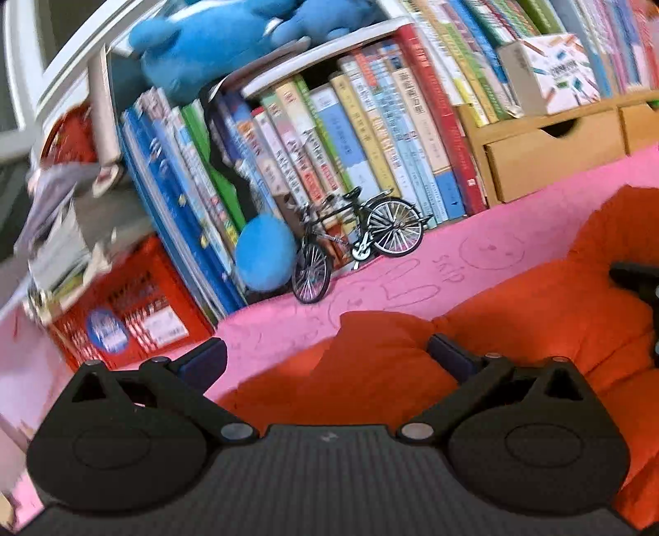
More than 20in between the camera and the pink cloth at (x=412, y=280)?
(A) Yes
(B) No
(B)

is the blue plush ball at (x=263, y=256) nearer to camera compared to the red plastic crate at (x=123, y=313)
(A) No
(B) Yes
(B)

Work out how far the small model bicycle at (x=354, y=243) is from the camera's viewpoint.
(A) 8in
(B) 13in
(B)

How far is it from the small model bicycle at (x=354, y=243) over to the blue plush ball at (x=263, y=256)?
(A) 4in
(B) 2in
(A)

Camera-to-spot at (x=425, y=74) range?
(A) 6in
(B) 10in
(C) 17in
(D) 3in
(B)

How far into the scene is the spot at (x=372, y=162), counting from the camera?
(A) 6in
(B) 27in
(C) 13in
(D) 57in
(C)

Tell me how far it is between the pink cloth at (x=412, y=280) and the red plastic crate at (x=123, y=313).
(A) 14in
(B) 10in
(A)

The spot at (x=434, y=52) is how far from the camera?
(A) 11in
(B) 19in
(A)

